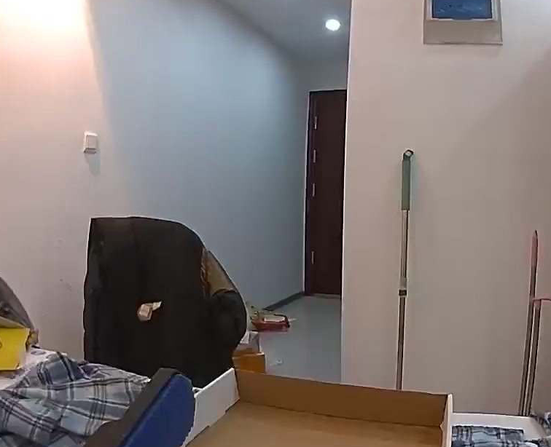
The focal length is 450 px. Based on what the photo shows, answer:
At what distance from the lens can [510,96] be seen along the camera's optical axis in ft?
4.984

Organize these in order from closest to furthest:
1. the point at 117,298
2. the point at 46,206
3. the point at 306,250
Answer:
the point at 117,298 → the point at 46,206 → the point at 306,250

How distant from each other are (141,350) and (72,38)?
1.520 meters

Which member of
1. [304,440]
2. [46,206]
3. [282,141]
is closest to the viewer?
[304,440]

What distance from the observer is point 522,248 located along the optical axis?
1501 millimetres

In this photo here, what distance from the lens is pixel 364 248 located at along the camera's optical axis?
5.866 ft

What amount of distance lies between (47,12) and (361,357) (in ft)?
7.044

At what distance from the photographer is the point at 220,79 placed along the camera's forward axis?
3.256m

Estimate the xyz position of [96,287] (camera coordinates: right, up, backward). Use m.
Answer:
(-0.687, -0.227, -1.593)

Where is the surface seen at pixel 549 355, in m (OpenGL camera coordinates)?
(1.037, -0.515, -1.434)

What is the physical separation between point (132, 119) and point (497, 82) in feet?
6.245

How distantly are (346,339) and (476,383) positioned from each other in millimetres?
572

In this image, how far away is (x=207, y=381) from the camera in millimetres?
1660

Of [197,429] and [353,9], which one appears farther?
[353,9]

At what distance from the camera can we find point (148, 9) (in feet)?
7.996

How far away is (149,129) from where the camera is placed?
2.585 meters

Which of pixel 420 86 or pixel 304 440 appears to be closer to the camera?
pixel 304 440

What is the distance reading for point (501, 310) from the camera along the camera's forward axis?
1532 millimetres

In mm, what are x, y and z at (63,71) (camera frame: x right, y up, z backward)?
(-1072, 730, -1942)

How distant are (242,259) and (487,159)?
94.47 inches

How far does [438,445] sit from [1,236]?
190.1 centimetres

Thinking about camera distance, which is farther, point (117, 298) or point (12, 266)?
point (12, 266)

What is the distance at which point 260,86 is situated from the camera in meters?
3.808
